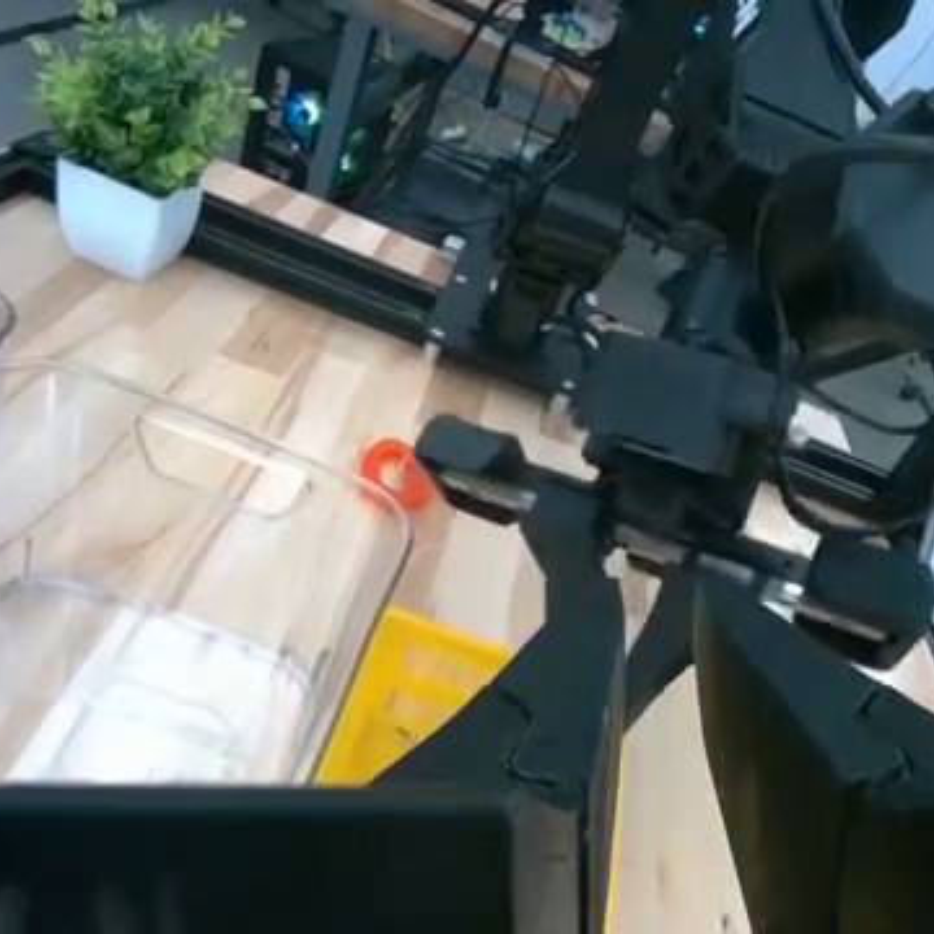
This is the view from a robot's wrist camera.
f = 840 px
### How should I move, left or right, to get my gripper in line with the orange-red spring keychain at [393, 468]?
Left

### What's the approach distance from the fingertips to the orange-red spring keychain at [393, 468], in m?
0.397 m

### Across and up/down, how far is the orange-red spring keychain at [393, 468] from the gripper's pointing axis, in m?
0.132 m to the left; 0.119 m down

